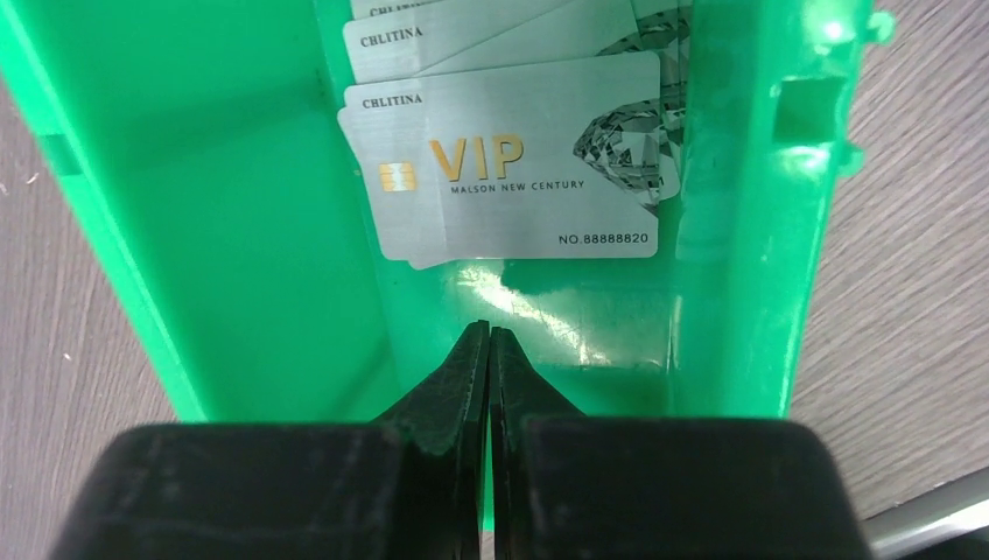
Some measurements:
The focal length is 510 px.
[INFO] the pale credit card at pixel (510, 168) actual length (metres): 0.085
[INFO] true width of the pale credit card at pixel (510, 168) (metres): 0.054
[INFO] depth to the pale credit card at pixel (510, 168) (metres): 0.143
